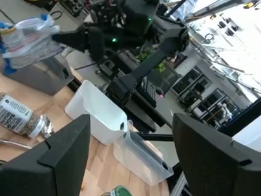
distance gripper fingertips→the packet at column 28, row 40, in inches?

Approx. 15.2 inches

